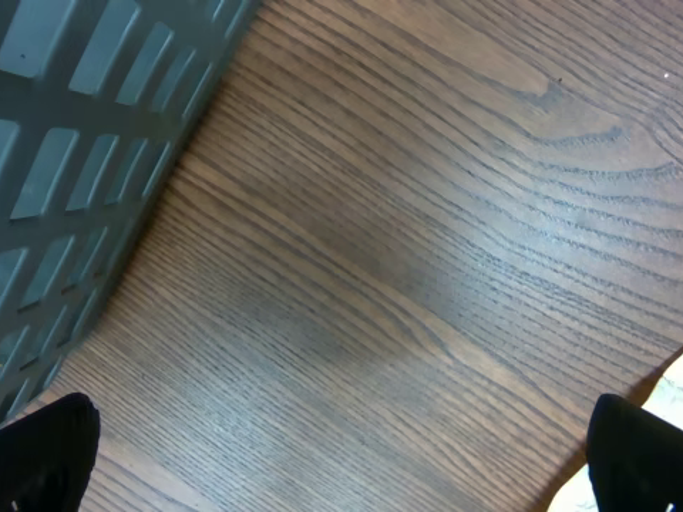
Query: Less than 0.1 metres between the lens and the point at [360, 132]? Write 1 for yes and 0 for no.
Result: 0
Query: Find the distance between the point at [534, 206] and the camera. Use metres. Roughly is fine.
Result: 0.22 metres
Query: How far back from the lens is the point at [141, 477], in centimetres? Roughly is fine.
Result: 26 centimetres
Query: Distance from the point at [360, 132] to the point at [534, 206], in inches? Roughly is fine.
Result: 4 inches
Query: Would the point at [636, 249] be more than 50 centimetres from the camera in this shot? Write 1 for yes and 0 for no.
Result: 0
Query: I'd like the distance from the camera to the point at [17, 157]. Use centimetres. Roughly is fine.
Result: 10 centimetres
